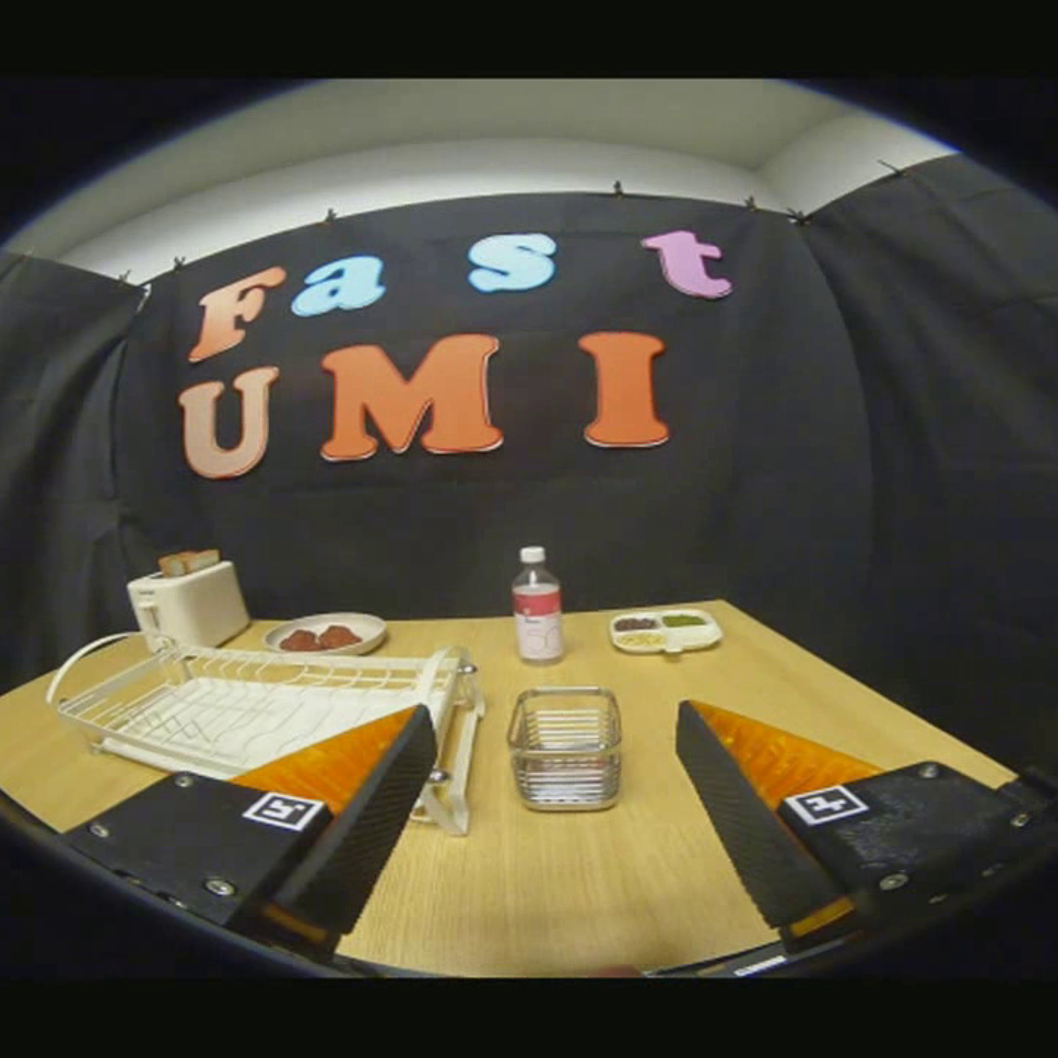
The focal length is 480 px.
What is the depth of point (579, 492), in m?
0.844
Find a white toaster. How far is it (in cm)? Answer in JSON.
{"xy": [188, 600], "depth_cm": 58.2}
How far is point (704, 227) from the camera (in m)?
0.781
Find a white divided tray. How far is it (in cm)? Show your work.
Pixel: (666, 631)
Edge pixels: (610, 632), (722, 632)
Span in the image = 722 - 610 = 112 px
Real span ≈ 16.1 cm
Distance from the camera = focal length × real span / span in the image = 480 × 16.1 / 112 = 69.0 cm
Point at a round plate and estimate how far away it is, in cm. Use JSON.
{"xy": [326, 634], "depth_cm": 69.4}
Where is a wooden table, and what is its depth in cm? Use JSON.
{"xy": [542, 880], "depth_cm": 23.7}
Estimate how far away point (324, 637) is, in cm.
68.2
